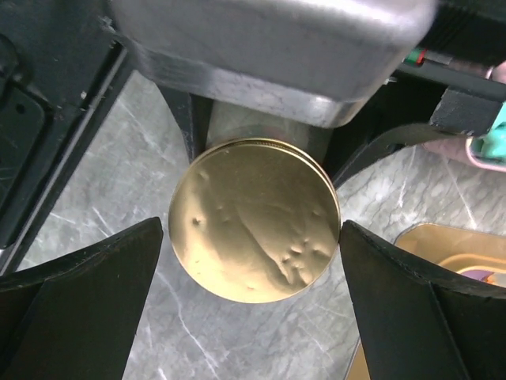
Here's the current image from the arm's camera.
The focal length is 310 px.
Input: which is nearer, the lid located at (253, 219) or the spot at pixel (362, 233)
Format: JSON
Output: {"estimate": "spot at pixel (362, 233)"}
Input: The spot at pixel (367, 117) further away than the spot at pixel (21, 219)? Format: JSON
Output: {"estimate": false}
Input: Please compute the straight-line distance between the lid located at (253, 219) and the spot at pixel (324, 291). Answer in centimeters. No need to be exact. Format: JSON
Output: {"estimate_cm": 12}
